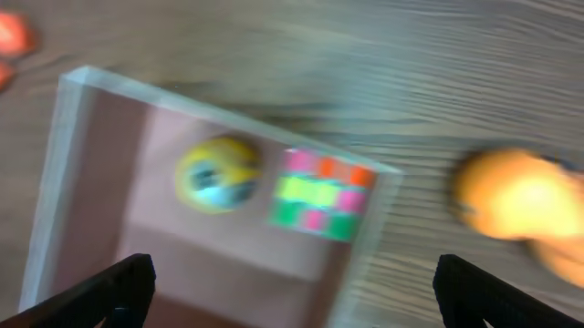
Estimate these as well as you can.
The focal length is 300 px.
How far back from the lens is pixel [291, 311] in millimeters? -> 274 millimeters
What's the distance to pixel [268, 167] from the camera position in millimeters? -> 257 millimeters
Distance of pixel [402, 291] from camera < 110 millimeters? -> No
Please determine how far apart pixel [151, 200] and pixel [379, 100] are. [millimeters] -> 220 millimeters
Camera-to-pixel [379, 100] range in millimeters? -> 244 millimeters
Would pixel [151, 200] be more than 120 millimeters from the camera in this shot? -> Yes
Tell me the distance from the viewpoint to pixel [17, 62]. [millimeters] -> 265 millimeters
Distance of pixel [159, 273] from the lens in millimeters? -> 279 millimeters
